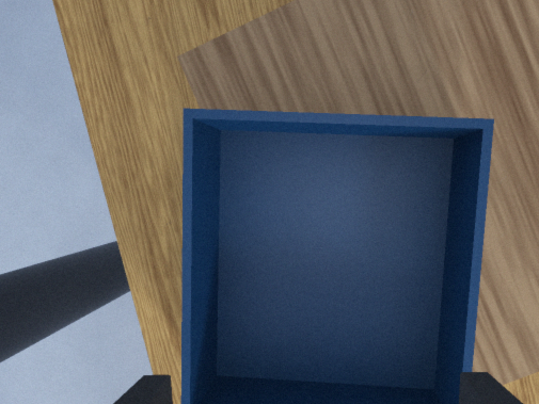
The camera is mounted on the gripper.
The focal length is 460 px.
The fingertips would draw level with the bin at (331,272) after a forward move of 205 mm.
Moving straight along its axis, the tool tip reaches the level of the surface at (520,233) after 204 mm.
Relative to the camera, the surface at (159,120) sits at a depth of 333 mm.
